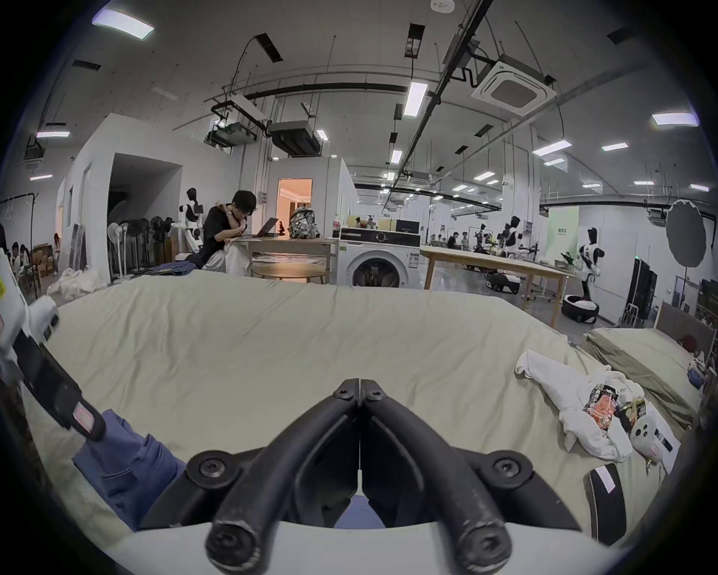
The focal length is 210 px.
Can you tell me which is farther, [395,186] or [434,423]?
[395,186]

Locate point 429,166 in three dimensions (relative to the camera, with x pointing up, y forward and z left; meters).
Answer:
(5.084, 7.735, -2.991)

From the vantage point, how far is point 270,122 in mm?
4443

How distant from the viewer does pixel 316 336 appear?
0.507m

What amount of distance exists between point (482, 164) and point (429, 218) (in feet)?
10.552

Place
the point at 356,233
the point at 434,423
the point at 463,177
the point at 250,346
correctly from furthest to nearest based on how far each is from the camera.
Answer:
1. the point at 463,177
2. the point at 356,233
3. the point at 250,346
4. the point at 434,423

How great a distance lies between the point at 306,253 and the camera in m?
1.685

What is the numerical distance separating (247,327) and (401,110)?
26.342 ft

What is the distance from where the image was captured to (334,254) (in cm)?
164.7

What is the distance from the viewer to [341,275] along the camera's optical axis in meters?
1.558

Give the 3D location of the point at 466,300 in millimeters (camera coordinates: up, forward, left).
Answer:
(-60, 890, -492)

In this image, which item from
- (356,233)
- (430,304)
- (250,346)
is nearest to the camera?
(250,346)

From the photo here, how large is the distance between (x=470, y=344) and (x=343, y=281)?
3.821ft

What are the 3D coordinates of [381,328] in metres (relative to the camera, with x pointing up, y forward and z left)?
(-0.113, 0.578, -0.063)

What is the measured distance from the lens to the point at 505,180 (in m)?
5.191

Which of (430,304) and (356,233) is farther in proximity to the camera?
(356,233)

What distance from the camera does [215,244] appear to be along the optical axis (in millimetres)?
1556

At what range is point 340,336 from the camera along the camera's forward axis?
1.694ft

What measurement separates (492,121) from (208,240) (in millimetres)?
8236

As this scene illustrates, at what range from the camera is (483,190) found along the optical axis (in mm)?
6977

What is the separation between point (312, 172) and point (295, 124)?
1.813 m

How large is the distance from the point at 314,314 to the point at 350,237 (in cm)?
95.1

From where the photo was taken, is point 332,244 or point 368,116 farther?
point 368,116
